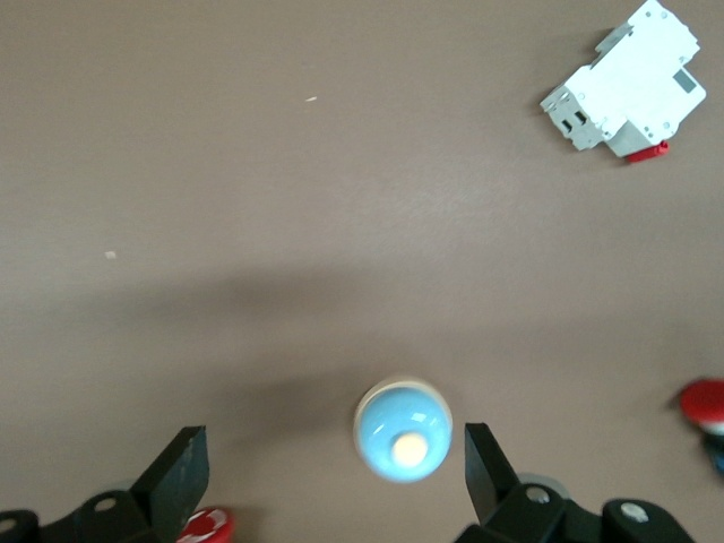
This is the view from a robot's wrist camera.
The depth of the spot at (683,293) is 300 mm.
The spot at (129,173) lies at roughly 284 mm from the camera.
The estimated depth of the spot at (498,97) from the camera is 289 mm.
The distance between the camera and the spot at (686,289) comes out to 300 mm.
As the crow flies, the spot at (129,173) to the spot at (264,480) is 224 mm.
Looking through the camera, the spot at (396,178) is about 290 mm away.
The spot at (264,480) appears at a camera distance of 298 mm.
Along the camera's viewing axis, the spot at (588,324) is 299 mm out.
